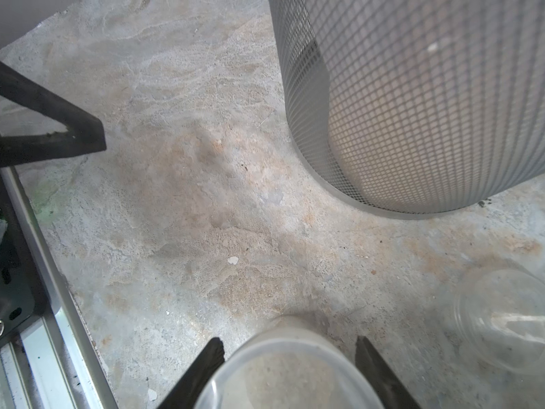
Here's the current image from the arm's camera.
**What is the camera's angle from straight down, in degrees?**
23

